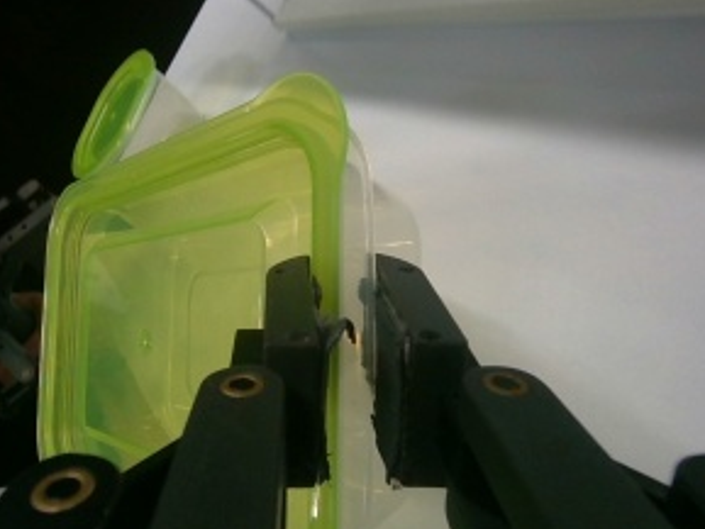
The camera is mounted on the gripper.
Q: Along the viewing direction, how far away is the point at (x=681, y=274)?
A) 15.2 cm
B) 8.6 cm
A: A
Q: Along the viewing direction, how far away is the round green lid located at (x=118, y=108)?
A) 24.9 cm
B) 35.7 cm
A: B
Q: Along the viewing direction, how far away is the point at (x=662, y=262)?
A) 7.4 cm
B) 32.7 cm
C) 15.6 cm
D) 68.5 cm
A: C
